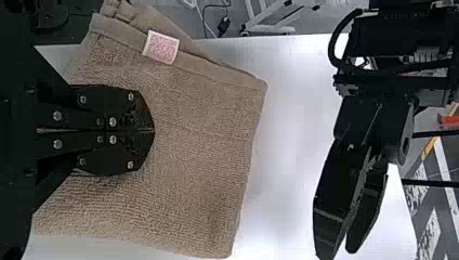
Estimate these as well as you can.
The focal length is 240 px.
How wide do my fingers need to spread to hold the pinkish-white rectangular fabric label at pixel (161,48)? [cm] Leave out the unit.
Answer: 2.9
